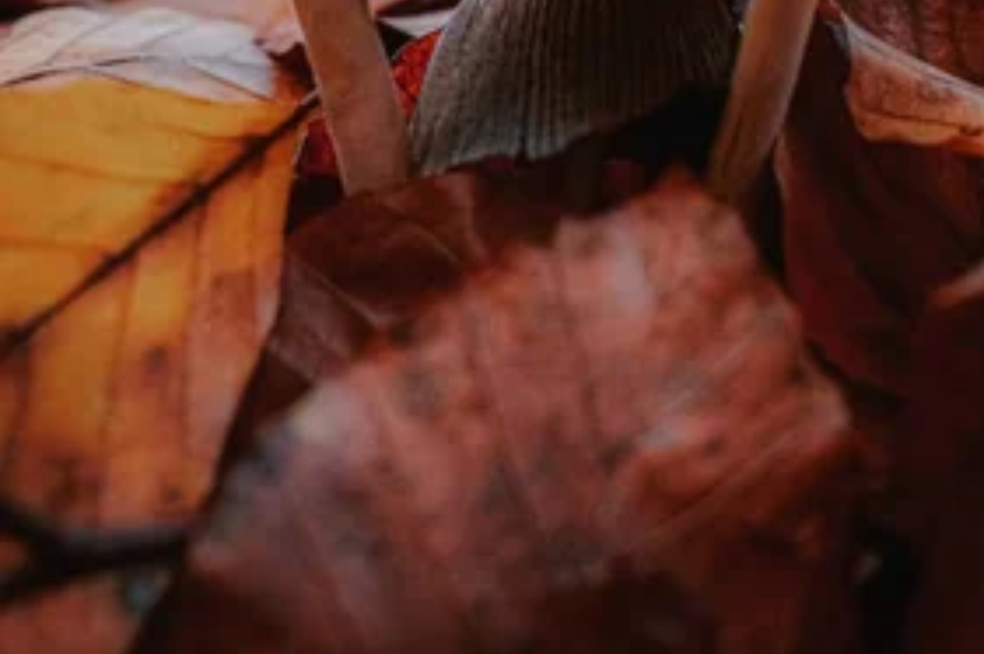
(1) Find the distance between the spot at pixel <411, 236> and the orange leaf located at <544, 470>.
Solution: 3.3 centimetres.
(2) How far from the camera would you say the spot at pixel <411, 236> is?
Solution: 18.0 centimetres.
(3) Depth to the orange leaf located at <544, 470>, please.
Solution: 15.0 centimetres.
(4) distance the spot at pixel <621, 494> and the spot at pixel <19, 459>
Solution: 3.9 centimetres.
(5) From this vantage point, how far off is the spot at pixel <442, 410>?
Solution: 15.2 centimetres.
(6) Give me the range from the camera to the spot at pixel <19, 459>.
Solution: 16.3 centimetres.
